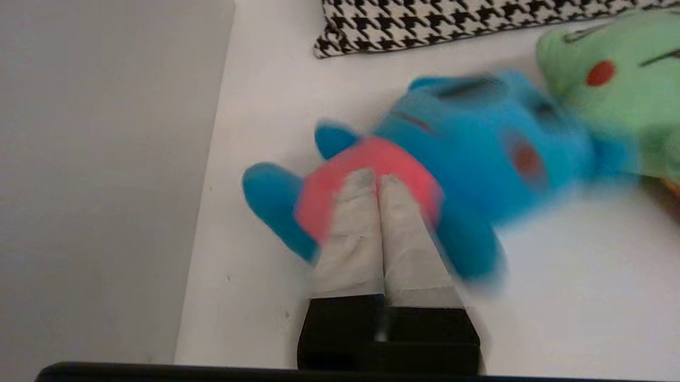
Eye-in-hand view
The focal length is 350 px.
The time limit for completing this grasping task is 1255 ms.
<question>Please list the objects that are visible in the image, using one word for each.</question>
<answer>Gripper, toys, fabric</answer>
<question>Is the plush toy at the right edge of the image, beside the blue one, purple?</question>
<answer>No, the plush toy at the right edge is light green.</answer>
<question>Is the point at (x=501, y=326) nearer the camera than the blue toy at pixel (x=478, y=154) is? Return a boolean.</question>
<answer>False</answer>
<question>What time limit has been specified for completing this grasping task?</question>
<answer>1255 ms</answer>
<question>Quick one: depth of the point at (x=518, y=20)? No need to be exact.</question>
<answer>About 32 centimeters.</answer>
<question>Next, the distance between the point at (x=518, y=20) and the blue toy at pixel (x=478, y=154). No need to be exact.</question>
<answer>About 24 centimeters.</answer>
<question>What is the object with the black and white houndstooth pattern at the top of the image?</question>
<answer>A patterned fabric item</answer>
